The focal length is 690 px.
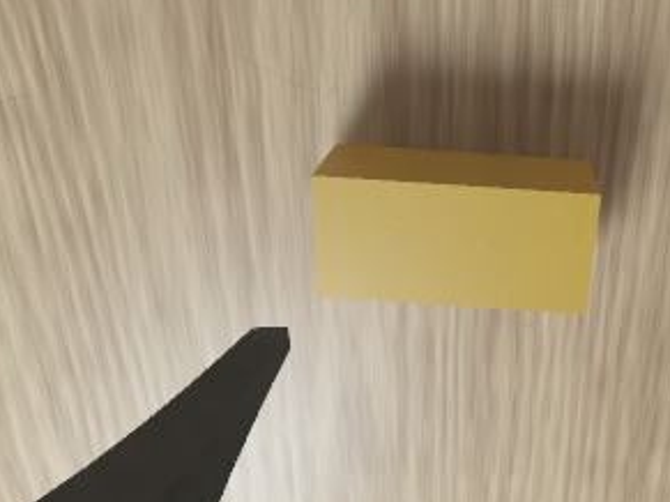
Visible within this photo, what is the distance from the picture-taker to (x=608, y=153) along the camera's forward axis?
196 millimetres

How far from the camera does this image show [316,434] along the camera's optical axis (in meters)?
0.268

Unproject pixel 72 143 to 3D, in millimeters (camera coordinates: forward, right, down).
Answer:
(236, -79, -34)

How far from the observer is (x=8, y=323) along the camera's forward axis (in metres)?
0.274

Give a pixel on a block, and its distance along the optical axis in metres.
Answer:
[454,229], 0.188 metres

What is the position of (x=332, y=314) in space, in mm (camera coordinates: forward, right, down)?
(244, 1, 22)

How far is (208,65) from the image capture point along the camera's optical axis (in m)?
0.215

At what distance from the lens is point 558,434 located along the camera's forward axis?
0.246m

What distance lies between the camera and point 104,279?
25.7 centimetres

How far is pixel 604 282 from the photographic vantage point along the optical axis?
8.48 inches

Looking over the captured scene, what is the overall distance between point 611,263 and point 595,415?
0.204ft

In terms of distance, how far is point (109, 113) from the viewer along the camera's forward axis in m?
0.229
